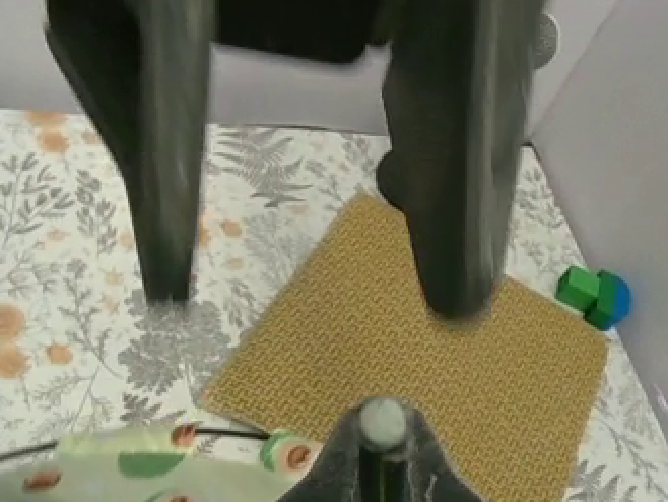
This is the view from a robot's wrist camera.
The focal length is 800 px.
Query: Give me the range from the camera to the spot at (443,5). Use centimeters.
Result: Approximately 12.3 centimeters
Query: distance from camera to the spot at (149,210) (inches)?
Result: Approximately 3.8 inches
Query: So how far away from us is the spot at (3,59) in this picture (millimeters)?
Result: Approximately 840 millimeters
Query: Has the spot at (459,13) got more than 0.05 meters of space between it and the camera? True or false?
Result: True
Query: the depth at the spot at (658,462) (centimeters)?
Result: Approximately 80.1 centimeters
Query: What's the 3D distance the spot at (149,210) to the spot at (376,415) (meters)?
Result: Approximately 0.060 meters
